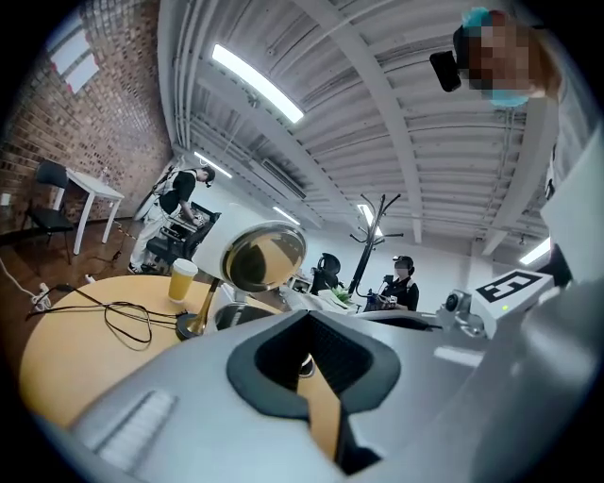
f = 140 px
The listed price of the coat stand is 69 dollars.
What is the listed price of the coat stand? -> 69 dollars
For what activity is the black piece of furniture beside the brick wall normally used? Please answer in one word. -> Sitting
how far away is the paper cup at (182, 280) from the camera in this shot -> The paper cup at (182, 280) lies at roughly 0.38 m from the camera.
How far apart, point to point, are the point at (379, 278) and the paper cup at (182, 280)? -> Taking depth into account, the point at (379, 278) and the paper cup at (182, 280) are 3.87 m apart.
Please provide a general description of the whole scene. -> The photo shows a wide-angle view of an indoor workspace with a pale ceiling, exposed beams and bright strip lights. A rounded table with cables and a yellow item on it stands in front, partly hidden by a grey device. Several people are present, including two in dark tops farther back in the room.
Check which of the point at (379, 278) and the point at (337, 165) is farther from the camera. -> When the point at (379, 278) and the point at (337, 165) are compared by camera distance, the farther is the point at (379, 278).
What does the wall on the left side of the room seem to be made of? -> It seems to be made of brick.
